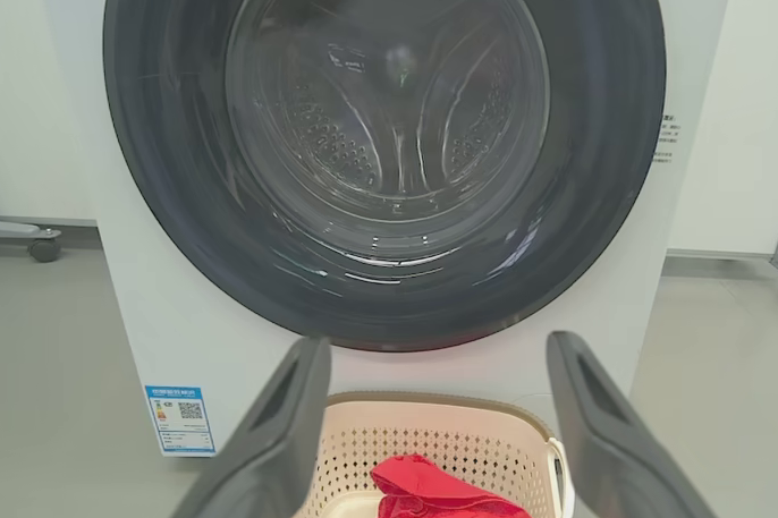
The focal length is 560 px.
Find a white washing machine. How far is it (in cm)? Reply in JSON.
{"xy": [385, 40], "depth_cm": 53.4}
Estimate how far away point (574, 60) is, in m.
0.491
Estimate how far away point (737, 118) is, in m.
1.165
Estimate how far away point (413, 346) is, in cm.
60.1
